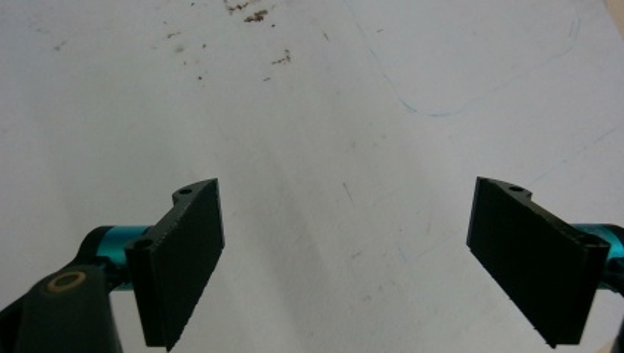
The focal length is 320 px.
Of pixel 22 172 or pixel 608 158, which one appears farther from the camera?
pixel 608 158

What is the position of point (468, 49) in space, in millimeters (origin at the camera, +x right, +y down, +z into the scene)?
(115, -93, 233)

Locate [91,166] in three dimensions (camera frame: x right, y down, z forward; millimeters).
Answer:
(-126, -5, 183)

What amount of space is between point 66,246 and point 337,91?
18.3cm

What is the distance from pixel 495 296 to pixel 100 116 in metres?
0.274

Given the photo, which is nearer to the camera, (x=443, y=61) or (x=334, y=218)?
(x=334, y=218)

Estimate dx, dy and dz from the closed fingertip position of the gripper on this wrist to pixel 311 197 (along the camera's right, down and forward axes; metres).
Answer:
(-0.009, 0.007, 0.088)

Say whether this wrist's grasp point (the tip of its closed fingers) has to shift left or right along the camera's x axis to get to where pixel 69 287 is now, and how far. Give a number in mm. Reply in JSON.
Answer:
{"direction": "left", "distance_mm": 49}

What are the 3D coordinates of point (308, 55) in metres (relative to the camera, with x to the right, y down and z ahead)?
(-0.002, -0.080, 0.212)

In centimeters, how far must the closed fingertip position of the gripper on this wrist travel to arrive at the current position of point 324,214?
9.0

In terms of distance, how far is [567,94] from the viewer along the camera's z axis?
242 mm

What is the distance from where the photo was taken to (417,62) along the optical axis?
0.736ft

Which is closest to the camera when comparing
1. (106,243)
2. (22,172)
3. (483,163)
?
(106,243)

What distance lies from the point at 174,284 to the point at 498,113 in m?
0.241

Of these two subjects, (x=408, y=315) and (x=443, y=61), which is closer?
(x=408, y=315)

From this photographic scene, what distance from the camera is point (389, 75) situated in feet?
0.720

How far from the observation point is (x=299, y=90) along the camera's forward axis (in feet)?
0.682

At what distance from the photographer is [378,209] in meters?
0.207

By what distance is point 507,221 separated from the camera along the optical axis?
0.277ft

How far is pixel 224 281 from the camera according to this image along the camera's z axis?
187mm

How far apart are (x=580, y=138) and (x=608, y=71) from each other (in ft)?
0.211

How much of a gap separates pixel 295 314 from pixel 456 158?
5.85 inches

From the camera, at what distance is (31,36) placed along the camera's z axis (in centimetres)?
18.6

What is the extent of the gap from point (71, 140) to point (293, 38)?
0.147 metres

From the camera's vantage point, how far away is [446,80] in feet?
0.744

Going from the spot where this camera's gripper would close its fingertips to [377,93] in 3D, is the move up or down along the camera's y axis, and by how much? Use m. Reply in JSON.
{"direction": "up", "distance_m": 0.063}

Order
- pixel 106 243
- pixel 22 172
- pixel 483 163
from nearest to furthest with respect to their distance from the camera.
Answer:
pixel 106 243 < pixel 22 172 < pixel 483 163
